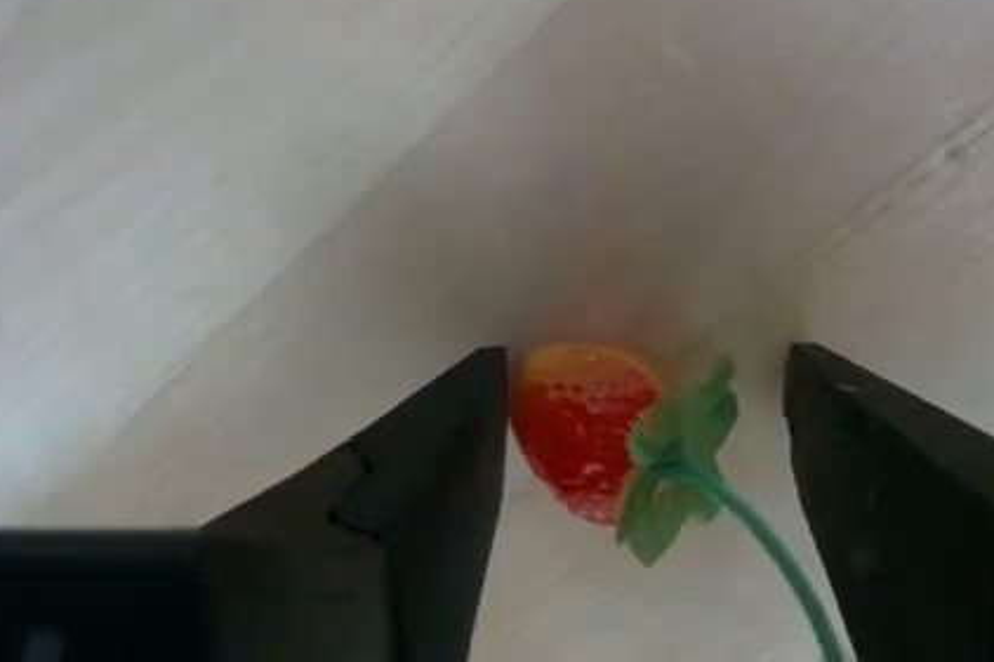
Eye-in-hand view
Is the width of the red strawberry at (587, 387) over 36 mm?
no

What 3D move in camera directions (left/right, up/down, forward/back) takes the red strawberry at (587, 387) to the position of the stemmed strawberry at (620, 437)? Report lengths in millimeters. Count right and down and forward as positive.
[+4, +6, -1]

